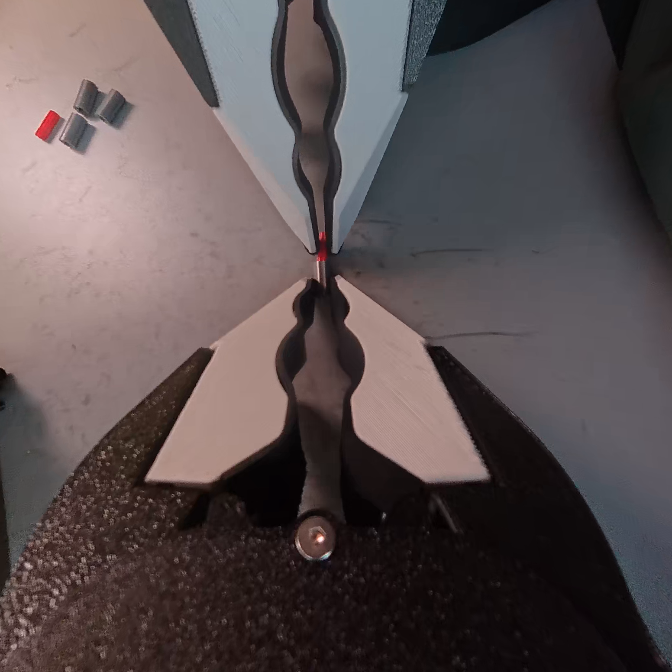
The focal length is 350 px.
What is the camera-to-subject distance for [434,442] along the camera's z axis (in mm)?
73

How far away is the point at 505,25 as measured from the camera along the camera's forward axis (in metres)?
0.163

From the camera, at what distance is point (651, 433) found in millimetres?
137

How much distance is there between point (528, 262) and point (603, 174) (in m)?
0.052

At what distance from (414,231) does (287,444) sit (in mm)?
117

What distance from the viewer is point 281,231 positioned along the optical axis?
6.28 inches

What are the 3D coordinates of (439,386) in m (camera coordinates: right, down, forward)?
(0.025, 0.012, 0.086)

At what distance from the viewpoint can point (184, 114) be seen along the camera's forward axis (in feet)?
0.563

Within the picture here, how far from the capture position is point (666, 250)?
0.146 m

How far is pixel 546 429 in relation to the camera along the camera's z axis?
140 millimetres

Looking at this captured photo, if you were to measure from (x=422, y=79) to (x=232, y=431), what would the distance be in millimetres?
182

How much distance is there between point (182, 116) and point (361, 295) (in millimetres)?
142

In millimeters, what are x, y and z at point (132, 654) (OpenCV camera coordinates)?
(-24, 37, 43)

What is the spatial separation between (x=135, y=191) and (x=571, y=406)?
0.218 meters

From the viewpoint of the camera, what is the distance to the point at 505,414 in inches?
3.12

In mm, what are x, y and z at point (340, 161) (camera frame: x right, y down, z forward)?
(1, -61, 119)

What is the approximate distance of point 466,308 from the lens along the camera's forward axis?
0.149 metres
